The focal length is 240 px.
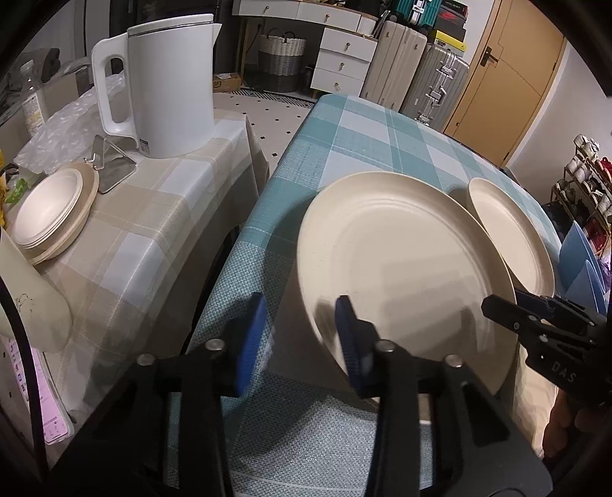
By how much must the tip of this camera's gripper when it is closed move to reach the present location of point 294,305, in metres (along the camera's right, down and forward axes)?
(-0.003, 0.011, 0.023)

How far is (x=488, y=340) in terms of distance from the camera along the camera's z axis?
0.14 meters

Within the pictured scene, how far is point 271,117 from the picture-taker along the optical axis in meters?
1.39

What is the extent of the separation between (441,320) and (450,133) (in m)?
2.81

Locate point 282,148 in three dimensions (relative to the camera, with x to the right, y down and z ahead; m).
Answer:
(-0.090, -0.478, 1.181)

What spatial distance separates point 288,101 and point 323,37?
2.007ft

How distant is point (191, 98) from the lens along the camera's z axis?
316mm

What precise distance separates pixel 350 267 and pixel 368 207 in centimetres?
6.8

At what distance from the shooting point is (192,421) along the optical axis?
4.1 cm

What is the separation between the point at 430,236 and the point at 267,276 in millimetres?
159

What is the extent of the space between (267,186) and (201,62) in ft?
0.91

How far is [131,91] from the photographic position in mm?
262

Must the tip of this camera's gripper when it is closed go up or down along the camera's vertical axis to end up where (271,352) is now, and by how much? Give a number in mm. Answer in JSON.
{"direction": "down", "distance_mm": 35}

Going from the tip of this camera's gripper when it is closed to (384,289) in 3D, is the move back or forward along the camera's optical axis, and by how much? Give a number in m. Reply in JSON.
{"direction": "forward", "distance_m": 0.033}

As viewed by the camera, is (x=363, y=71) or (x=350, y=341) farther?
(x=363, y=71)

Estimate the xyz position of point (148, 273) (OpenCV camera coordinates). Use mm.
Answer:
(-199, 47, 262)

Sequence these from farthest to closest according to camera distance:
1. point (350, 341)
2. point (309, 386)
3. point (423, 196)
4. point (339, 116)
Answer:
point (339, 116), point (423, 196), point (309, 386), point (350, 341)

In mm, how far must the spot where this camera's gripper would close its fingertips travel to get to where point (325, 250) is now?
47

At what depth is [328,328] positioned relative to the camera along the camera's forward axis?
4.70 inches

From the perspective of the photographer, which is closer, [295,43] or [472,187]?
[472,187]

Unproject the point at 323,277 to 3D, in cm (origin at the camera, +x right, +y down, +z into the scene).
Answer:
(1.6, 2.5, 14.9)

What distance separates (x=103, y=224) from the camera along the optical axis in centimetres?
25.7

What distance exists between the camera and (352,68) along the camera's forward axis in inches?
56.09

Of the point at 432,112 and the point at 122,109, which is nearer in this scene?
the point at 122,109

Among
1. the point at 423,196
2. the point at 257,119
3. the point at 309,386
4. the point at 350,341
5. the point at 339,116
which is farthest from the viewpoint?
the point at 257,119

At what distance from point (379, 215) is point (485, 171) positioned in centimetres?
43.7

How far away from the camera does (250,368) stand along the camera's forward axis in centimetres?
7.9
